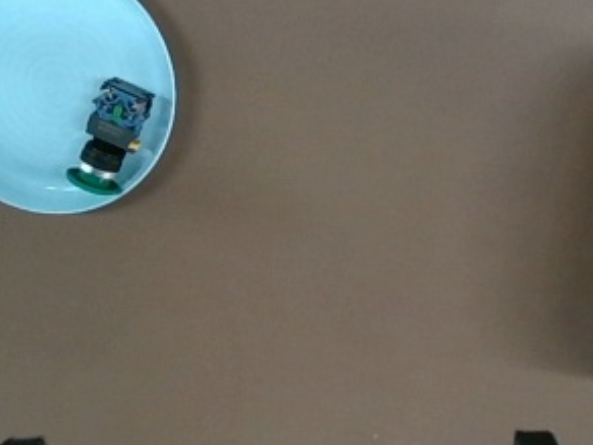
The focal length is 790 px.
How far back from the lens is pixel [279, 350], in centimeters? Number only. 62.8
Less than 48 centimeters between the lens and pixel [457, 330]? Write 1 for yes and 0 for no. 0
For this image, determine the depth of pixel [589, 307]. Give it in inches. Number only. 23.5
